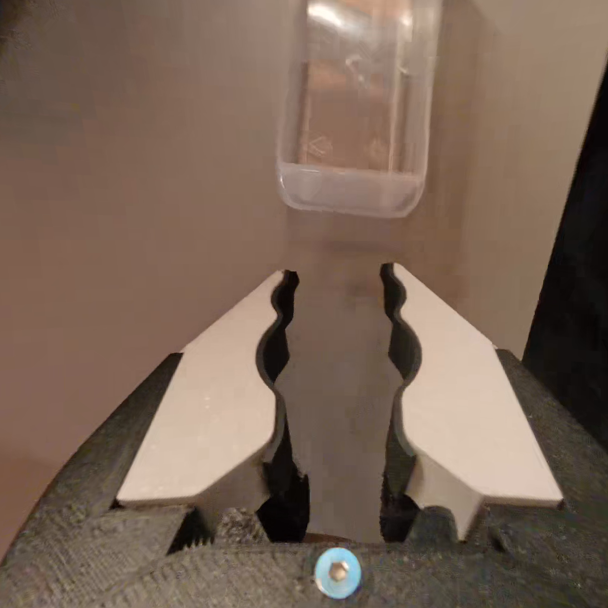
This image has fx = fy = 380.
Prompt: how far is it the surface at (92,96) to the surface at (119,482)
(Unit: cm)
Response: 19 centimeters

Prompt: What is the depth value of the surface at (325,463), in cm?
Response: 18 centimeters

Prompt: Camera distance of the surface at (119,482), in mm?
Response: 68 millimeters

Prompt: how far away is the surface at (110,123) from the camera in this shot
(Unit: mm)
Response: 190 millimeters

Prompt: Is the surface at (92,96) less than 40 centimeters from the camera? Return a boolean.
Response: True

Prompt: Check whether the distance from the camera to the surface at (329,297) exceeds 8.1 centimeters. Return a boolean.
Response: True

